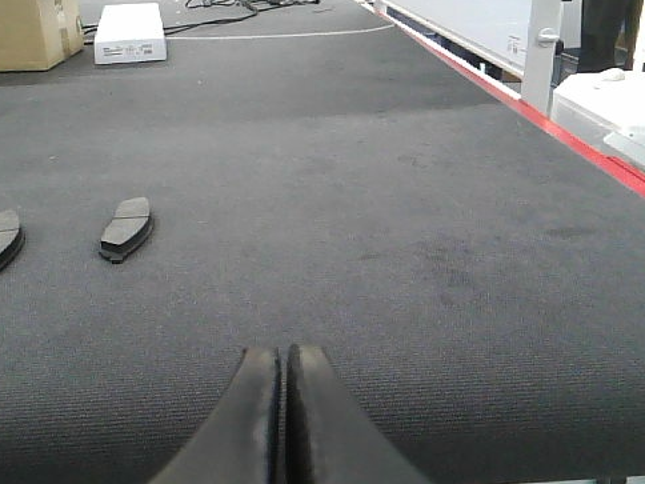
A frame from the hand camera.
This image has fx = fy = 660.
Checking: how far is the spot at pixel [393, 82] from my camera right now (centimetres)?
The camera is 113.5 cm from the spot at pixel [393, 82].
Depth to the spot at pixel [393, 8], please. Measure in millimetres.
It's 1885 mm away.
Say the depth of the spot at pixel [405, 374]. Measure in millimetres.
Looks like 398 mm.
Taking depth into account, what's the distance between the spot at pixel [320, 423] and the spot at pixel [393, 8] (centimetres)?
approx 194.2 cm
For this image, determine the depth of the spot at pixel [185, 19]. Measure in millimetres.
Roughly 1885 mm from the viewpoint.
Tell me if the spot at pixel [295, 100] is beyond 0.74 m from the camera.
yes
